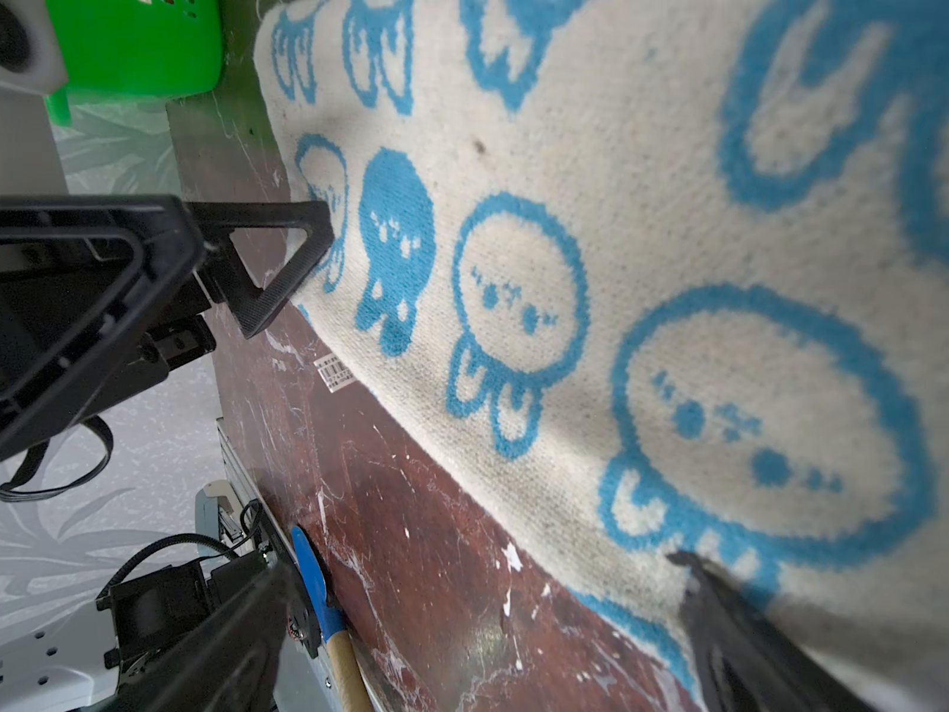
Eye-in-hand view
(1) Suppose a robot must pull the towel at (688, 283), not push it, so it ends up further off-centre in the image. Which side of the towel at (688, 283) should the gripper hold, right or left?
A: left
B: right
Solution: B: right
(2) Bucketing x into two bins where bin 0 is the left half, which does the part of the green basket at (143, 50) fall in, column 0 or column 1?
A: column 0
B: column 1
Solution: A: column 0
